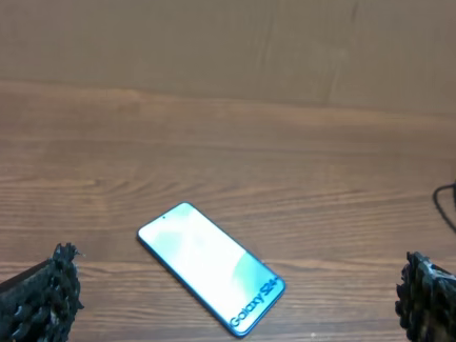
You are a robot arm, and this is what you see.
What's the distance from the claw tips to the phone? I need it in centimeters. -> about 26.8 centimetres
